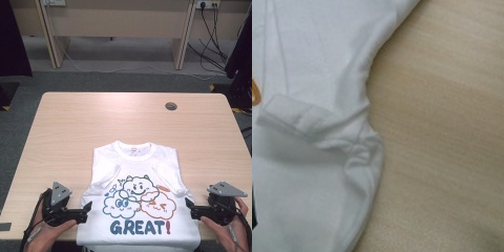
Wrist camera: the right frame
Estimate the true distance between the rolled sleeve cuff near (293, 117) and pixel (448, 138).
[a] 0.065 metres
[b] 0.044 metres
a
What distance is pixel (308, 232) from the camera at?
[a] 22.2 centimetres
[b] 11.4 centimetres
b
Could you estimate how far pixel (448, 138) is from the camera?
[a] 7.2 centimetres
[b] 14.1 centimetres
b
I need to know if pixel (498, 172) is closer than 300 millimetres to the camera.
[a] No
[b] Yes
b
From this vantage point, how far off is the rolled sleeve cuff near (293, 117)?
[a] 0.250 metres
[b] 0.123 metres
b
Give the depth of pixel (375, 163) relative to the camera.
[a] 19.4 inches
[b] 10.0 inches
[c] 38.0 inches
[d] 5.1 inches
d
